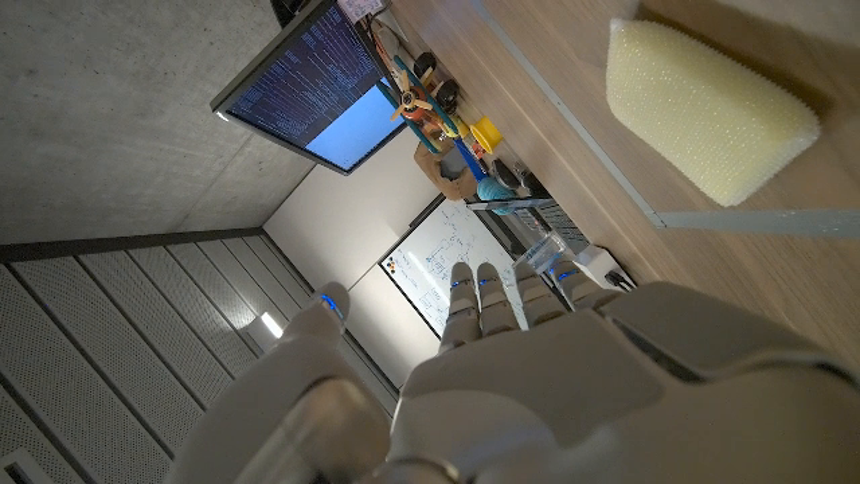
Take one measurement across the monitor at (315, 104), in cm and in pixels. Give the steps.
True size ~ 36.1 cm
Endpoints: (277, 143), (373, 47)
Apparent size = sqrt((373 - 277)**2 + (143 - 47)**2) = 136 px
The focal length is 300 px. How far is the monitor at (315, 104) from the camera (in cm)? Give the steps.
Distance = focal length * true size / apparent size = 300 * 36.1 / 136 = 79.6 cm
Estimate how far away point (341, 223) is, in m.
2.453
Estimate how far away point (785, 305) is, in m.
0.235
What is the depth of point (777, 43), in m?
0.127
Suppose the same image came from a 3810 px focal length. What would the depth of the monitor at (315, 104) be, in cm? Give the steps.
Distance = focal length * true size / apparent size = 3810 * 36.1 / 136 = 1011.3 cm
